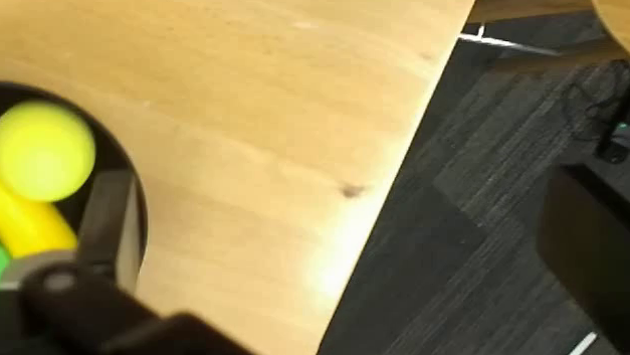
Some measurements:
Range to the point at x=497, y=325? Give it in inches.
59.6 inches
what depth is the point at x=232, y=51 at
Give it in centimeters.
46.8 centimeters
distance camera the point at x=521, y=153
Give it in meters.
1.445 meters
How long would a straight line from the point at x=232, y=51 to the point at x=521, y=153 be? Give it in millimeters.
1075 millimeters
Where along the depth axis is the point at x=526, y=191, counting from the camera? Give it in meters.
1.463 meters
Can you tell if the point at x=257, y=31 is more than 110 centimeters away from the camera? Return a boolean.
False
